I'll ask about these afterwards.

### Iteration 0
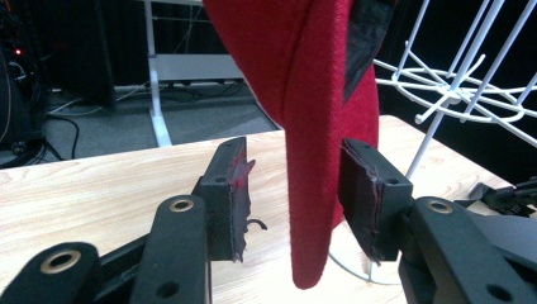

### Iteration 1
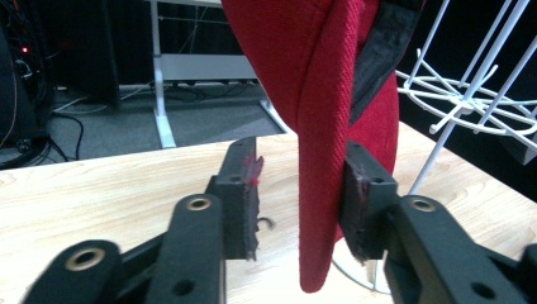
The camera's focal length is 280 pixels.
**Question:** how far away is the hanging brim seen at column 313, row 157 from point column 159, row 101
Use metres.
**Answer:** 1.67 metres

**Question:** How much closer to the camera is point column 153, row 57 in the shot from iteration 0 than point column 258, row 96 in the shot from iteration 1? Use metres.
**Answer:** 0.74 metres

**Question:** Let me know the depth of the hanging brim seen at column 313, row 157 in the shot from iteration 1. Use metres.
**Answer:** 0.09 metres

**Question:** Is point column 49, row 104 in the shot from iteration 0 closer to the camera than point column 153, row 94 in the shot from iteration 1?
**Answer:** yes

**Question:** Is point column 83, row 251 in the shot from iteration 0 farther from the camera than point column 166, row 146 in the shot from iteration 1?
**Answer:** no

